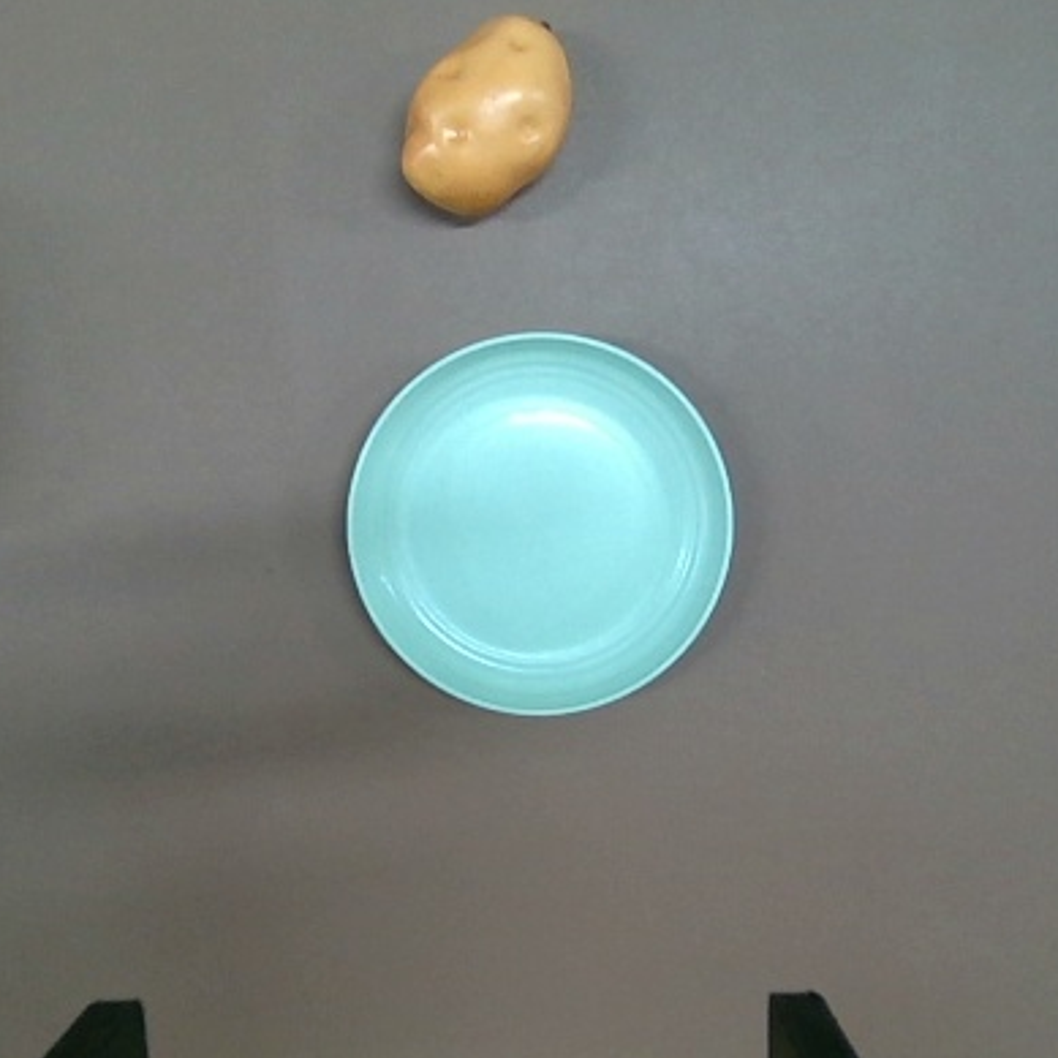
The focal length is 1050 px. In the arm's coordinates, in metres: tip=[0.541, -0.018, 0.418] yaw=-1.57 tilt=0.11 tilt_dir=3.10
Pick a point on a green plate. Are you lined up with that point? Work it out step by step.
Green plate: pixel (542, 523)
Going straight down, the gripper lands at: (521, 540)
Error right in the image ~ 0.012 m
Error up in the image ~ 0.009 m
Image right, in the arm's axes = (cos(yaw), sin(yaw)) = (cos(-1.57), sin(-1.57)) = (0.001, -1.000)
Image up, in the arm's axes = (-sin(yaw), cos(yaw)) = (1.000, 0.001)
Move = error right * image right + error up * image up = 0.012 * (0.001, -1.000) + 0.009 * (1.000, 0.001) = (0.009, -0.012) m
Target = tip + move = (0.541, -0.018) + (0.009, -0.012) = (0.550, -0.030) m
Distance to move = sqrt(0.009**2 + (-0.012)**2) = 0.015 m
Lined up (within 0.02 m)? 0.015 < 0.02, so yes
